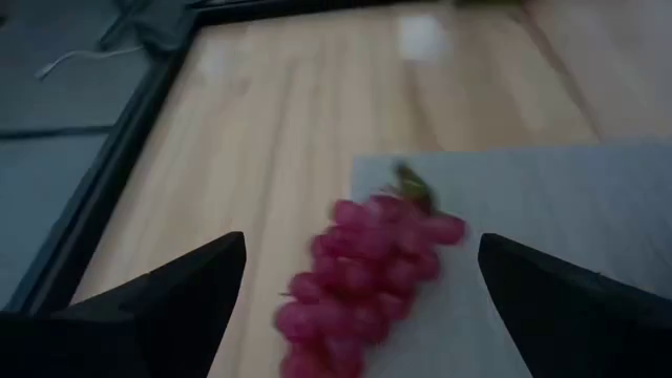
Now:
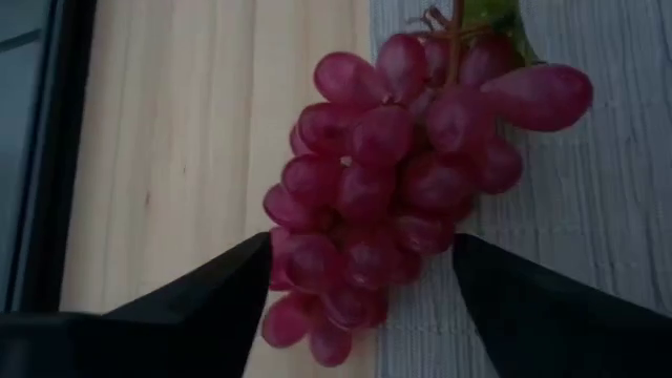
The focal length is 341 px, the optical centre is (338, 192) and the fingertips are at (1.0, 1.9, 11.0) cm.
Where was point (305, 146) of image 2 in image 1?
[324, 249]
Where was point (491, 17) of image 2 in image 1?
[420, 194]
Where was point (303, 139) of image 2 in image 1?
[323, 245]
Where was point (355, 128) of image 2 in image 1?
[357, 240]
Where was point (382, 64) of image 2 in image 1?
[369, 209]
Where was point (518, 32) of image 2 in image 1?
[431, 201]
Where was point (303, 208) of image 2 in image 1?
[318, 287]
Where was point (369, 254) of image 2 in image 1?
[364, 314]
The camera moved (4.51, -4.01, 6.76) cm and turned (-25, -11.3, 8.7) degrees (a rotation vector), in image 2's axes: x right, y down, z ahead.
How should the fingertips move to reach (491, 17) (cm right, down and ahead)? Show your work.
Match in image 1: (420, 194)
Lens distortion: small
With the camera's turn undone = (420, 194) rotated by (25, 11.3, -8.7) degrees = (497, 8)
Parallax in y = 8 - 17 = -9 px, too small to triangulate
Depth by eye ≈ 9.9 cm
Right of the camera = (x - centre x) × depth / focal length = (491 - 338) × 9.9 / 341 = 4.4 cm
Down from the camera = (y - centre y) × depth / focal length = (17 - 192) × 9.9 / 341 = -5.1 cm
From the fingertips = (right, down, depth) - fingertips = (4.4, -5.1, 9.9) - (1.0, 1.9, 11.0) = (3.4, -7.0, -1.1) cm
Is that point where the fingertips would close? no
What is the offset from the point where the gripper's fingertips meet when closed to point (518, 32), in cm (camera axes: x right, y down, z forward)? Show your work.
Match in image 1: (431, 201)
Lens distortion: small
With the camera's turn undone = (431, 201) rotated by (25, 11.3, -8.7) degrees = (511, 14)
Parallax in y = 14 - 32 = -18 px
Pixels from centre = 14 - 192 = -178 px
Depth = (focal length × move down - pixels from centre × move ahead) / parallax = (341 × (-4.01) - (-178) × 6.76) / (-18) = (-1367.41 - (-1203.28)) / (-18) = -164.13 / (-18) = 9.1 cm
Right of the camera = (x - centre x) × depth / focal length = (518 - 338) × 9.1 / 341 = 4.8 cm
Down from the camera = (y - centre y) × depth / focal length = (32 - 192) × 9.1 / 341 = -4.3 cm
From the fingertips = (right, down, depth) - fingertips = (4.8, -4.3, 9.1) - (1.0, 1.9, 11.0) = (3.8, -6.2, -1.9) cm
Is that point where the fingertips would close? no
